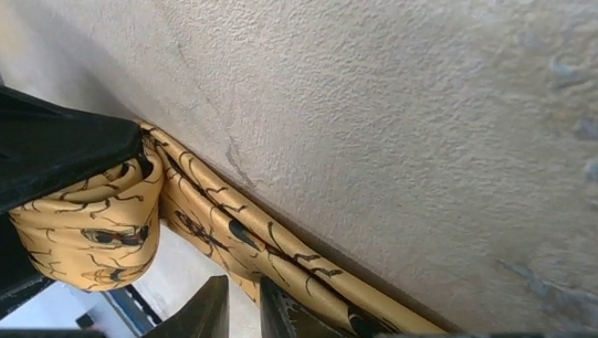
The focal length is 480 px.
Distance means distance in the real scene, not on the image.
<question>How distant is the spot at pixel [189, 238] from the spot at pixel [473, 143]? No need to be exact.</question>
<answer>5 inches</answer>
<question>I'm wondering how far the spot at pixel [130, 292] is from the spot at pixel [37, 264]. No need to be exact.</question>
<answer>9 inches</answer>
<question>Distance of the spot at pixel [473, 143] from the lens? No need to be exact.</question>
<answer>3 inches</answer>
